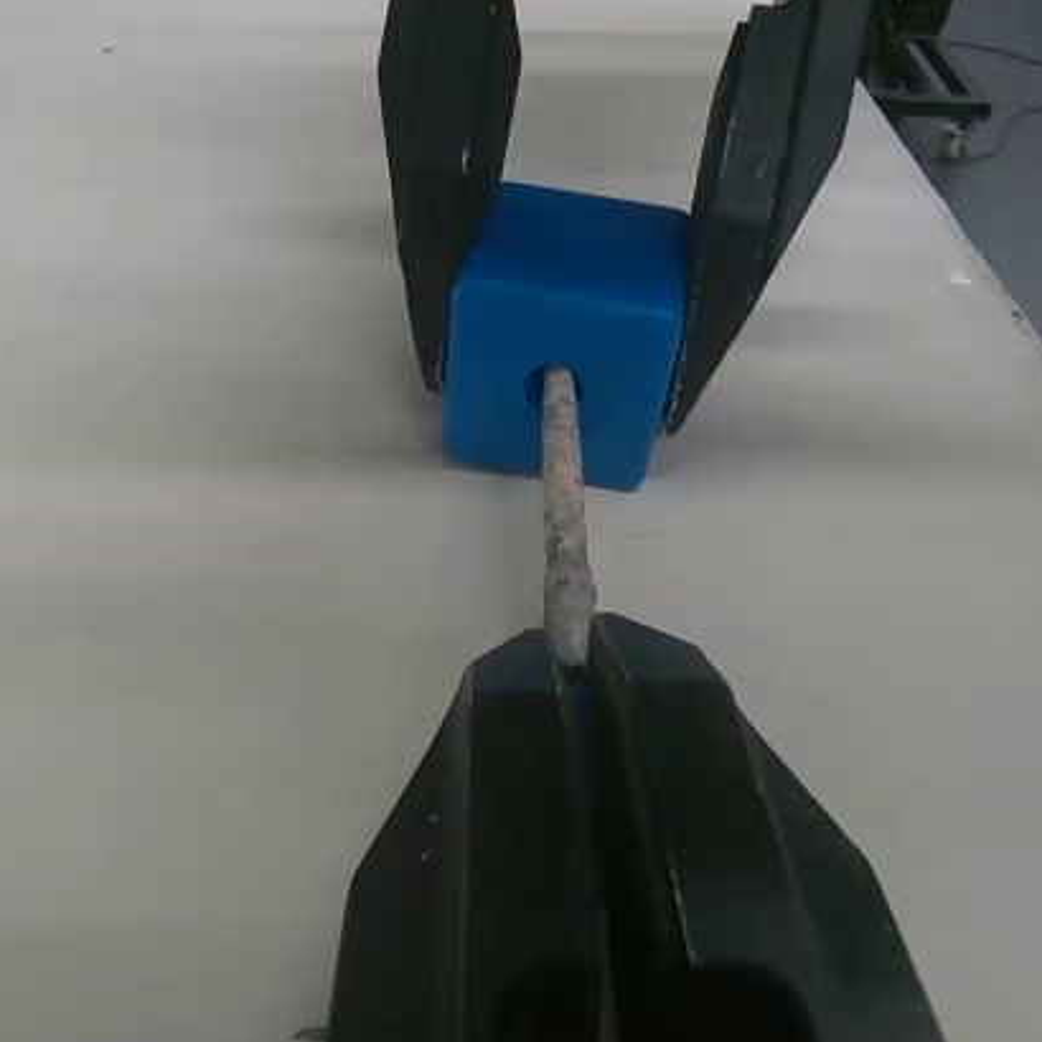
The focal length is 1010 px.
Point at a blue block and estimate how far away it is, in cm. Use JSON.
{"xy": [575, 278], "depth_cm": 12.4}
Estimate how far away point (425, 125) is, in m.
0.126
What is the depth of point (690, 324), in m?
0.127
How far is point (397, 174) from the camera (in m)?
0.128
